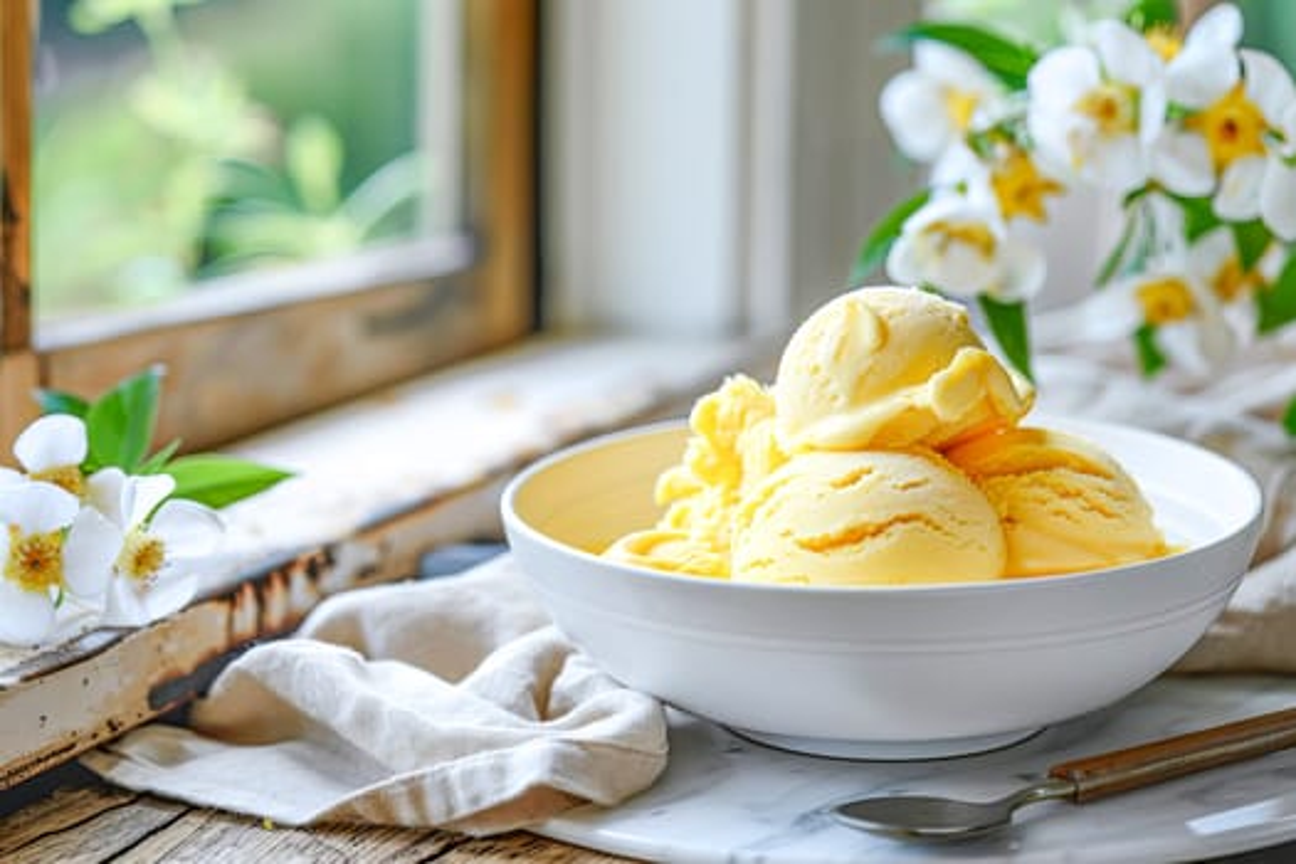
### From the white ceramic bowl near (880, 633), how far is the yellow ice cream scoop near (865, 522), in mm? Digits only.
32

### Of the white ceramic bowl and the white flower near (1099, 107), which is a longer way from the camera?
white flower

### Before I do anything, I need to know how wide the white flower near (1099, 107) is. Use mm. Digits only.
48

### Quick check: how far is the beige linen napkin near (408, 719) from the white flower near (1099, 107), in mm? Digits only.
316

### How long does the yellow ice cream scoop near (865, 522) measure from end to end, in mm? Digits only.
61

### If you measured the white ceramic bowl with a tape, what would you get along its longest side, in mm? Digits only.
156

